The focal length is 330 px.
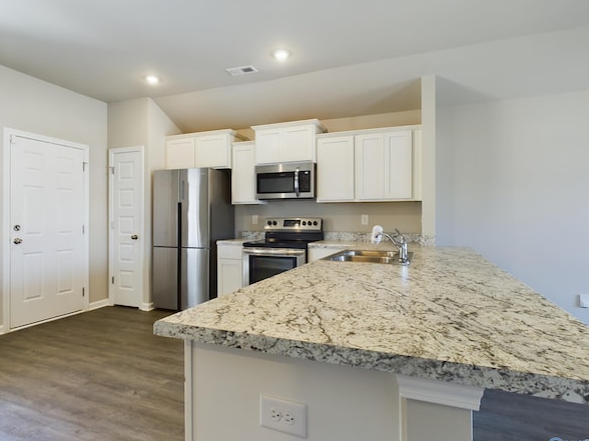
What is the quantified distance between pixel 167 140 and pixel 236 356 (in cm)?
419

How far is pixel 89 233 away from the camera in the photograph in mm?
4138

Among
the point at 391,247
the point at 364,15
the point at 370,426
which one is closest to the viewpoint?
the point at 370,426

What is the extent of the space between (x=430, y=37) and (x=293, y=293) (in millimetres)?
2761

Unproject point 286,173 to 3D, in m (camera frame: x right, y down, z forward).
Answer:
(-0.09, -0.56, 3.85)

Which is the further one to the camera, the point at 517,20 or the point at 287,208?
the point at 287,208

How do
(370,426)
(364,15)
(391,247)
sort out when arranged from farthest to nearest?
(391,247), (364,15), (370,426)

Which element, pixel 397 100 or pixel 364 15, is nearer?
pixel 364 15

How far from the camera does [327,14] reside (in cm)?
250

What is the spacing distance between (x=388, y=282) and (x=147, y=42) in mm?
2948

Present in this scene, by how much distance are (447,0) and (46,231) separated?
4.47 metres

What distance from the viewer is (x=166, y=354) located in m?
2.77

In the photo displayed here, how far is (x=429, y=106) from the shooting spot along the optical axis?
3.32 metres

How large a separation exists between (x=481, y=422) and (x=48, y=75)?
4.94 metres

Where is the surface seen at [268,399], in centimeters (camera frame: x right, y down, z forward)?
(-6, 44, 80)

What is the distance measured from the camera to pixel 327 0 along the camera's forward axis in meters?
2.34

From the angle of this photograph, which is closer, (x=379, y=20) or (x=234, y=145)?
(x=379, y=20)

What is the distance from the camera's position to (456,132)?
3.78 meters

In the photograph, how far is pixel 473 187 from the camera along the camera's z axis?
12.2 feet

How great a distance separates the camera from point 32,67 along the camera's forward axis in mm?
3322

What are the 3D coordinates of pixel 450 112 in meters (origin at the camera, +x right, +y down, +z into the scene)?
(1.80, -1.25, 3.80)

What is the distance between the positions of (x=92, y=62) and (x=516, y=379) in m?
4.06

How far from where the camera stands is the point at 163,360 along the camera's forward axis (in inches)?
105
